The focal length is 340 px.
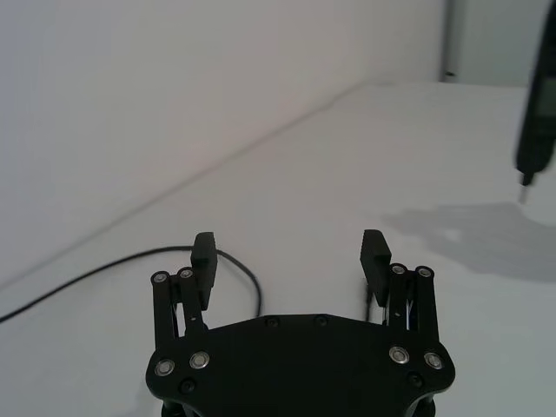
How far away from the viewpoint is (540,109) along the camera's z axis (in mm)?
227

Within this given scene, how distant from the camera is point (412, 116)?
54.6 centimetres

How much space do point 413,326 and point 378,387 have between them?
0.043 metres

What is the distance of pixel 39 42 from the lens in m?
0.326

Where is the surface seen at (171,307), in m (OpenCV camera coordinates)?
(-0.042, 0.039, 0.136)

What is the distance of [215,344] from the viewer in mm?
106

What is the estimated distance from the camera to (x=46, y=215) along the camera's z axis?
37.7 centimetres

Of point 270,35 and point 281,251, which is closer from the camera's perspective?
point 281,251

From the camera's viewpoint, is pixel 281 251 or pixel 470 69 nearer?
pixel 281 251

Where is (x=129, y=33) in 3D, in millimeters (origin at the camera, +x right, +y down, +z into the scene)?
(-168, -202, 387)

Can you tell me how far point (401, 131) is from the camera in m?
0.511

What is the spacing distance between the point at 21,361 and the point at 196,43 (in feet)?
1.329

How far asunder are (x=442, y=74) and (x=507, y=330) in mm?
925

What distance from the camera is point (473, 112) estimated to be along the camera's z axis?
0.501 metres

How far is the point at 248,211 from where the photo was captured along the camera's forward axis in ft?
1.403

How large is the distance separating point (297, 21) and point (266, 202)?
346mm
